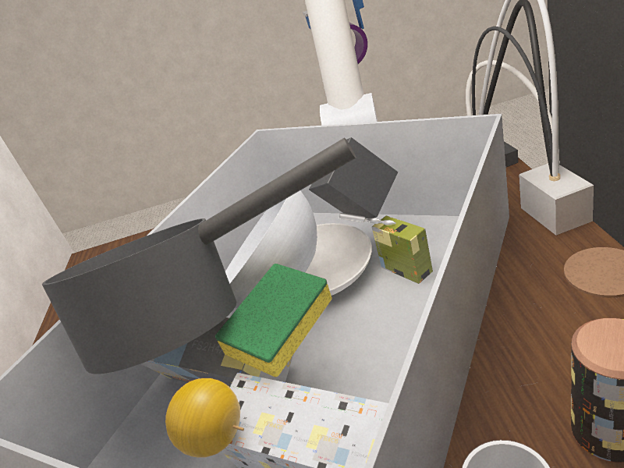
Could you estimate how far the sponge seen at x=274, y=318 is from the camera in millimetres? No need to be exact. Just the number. 542
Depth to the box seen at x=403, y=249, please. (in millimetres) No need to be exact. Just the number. 719
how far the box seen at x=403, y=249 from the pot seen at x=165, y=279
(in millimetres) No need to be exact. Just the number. 348
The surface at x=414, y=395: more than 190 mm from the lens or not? yes
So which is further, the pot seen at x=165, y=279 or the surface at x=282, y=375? surface at x=282, y=375
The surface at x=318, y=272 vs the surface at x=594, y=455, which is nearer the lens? surface at x=594, y=455
